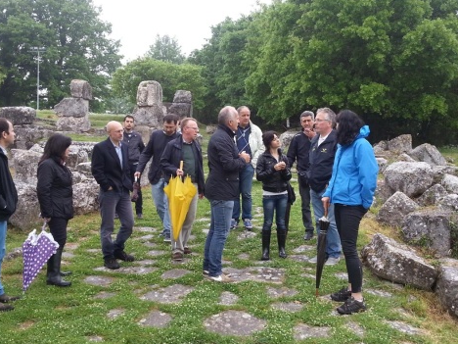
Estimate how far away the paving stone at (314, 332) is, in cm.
485.5
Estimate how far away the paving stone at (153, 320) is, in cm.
512.5
